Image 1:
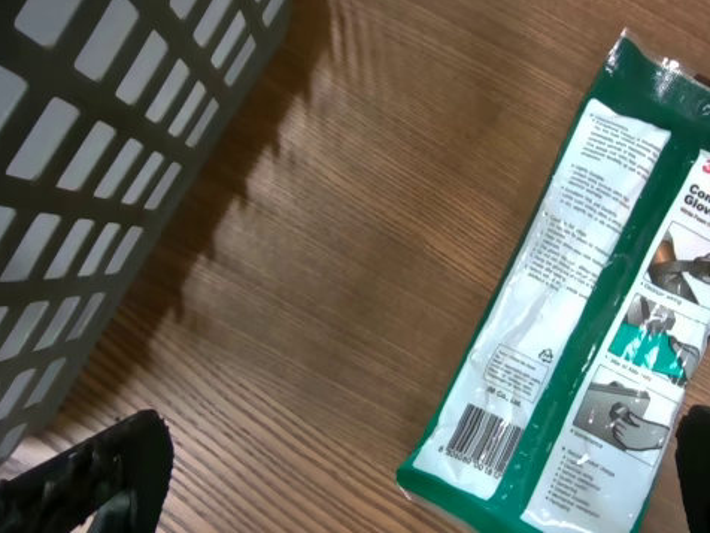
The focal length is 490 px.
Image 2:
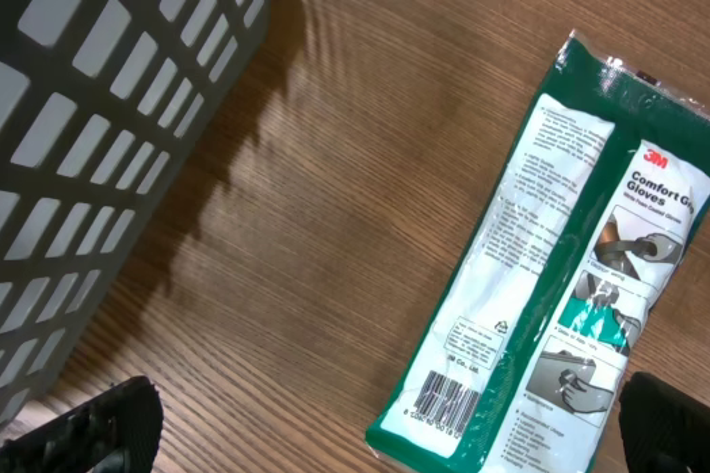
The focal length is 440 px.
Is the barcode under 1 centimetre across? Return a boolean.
false
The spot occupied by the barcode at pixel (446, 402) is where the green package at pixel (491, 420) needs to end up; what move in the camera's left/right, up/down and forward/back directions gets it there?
left: 2.8 centimetres, up: 1.3 centimetres, back: 0.2 centimetres
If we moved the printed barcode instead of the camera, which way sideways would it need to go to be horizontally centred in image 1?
left
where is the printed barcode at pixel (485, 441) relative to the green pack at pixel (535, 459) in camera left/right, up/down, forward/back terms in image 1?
left: 2.8 centimetres, up: 1.1 centimetres, back: 0.2 centimetres
